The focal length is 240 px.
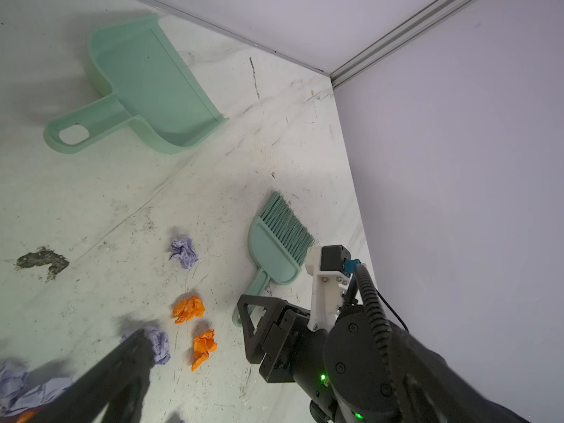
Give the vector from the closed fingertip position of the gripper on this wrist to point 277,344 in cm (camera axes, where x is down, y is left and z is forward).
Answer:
(7.3, 0.0, 14.2)

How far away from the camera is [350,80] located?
653mm

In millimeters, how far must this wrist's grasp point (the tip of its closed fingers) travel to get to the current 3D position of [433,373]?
54

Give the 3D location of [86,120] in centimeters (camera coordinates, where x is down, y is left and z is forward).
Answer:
(-7.6, 17.5, 20.6)

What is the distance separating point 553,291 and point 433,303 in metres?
0.205

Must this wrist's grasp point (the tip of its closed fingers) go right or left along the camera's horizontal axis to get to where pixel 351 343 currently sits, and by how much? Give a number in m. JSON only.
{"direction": "right", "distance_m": 0.052}

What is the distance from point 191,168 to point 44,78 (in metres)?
0.154

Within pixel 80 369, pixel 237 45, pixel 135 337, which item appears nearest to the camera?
pixel 135 337

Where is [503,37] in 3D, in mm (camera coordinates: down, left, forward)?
(-302, -410, 453)

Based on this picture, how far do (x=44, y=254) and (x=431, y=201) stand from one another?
0.672m

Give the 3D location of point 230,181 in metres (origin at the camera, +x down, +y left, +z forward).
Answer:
(-0.042, 0.076, 0.346)

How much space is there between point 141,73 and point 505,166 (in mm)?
641

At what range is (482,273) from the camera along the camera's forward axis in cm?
52.9

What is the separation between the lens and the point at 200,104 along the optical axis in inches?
12.94

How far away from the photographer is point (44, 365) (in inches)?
7.43

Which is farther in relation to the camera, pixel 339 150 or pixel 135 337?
pixel 339 150

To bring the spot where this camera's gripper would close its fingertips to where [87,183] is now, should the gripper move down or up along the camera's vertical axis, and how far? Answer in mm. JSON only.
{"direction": "up", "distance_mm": 75}

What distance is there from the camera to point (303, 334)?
251 mm

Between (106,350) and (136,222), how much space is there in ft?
0.380

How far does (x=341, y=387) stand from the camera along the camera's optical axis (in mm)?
152

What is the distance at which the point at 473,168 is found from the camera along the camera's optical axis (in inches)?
20.12

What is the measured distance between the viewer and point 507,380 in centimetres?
53.0

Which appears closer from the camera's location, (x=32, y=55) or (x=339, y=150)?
(x=32, y=55)

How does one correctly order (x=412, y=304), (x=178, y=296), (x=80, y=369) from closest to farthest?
(x=80, y=369), (x=178, y=296), (x=412, y=304)

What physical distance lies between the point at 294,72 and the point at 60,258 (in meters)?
0.488

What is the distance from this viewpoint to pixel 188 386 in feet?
0.868
